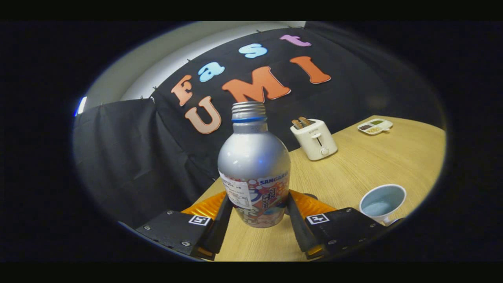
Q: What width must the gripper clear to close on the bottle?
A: 5.8 centimeters.
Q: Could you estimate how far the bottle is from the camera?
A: 8.8 centimeters.
